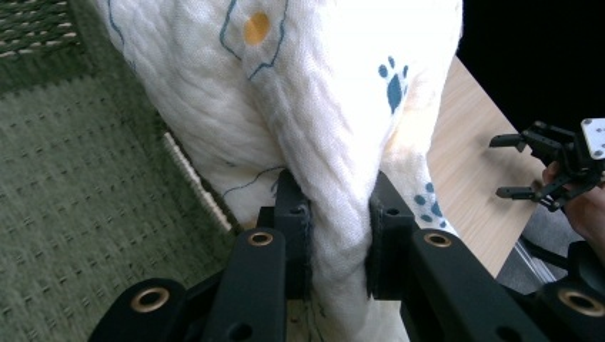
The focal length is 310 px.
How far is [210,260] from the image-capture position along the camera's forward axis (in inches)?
10.31

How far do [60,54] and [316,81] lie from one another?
0.306 meters

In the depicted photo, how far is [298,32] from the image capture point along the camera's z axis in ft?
0.236

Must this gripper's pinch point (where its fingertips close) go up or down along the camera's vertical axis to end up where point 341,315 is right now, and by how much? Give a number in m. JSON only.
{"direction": "down", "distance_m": 0.035}

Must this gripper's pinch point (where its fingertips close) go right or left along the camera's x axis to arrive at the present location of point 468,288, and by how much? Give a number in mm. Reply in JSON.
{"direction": "right", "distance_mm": 20}

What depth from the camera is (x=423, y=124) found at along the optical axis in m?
0.102

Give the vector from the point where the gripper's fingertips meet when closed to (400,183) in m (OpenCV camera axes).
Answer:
(0.022, -0.002, -0.010)

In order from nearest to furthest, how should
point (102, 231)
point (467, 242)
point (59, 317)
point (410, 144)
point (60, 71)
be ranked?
point (410, 144), point (59, 317), point (102, 231), point (60, 71), point (467, 242)

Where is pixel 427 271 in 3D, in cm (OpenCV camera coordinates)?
(2.6, 2.1, 6.3)

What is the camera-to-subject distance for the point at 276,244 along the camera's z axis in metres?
0.069

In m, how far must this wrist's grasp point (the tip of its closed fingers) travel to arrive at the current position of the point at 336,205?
0.033

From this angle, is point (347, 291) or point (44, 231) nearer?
point (347, 291)

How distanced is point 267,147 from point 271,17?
36 mm

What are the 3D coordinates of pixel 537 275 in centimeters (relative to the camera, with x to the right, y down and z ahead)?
(113.4, 50.7, 147.0)

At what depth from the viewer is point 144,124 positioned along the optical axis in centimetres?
23.9

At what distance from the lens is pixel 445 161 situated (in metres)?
0.446

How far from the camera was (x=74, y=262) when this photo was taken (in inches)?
8.75

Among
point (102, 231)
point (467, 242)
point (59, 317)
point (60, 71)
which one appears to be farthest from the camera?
point (467, 242)

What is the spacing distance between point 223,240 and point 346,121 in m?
0.173

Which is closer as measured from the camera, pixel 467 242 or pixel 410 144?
pixel 410 144

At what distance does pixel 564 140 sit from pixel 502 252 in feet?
0.602

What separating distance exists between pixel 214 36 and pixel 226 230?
150 millimetres

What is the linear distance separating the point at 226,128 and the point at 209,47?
0.90 inches

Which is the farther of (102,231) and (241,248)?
(102,231)

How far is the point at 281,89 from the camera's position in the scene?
3.04 inches

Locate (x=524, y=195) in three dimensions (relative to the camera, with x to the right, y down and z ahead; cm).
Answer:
(31.1, 3.6, 42.7)

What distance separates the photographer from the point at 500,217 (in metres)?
0.449
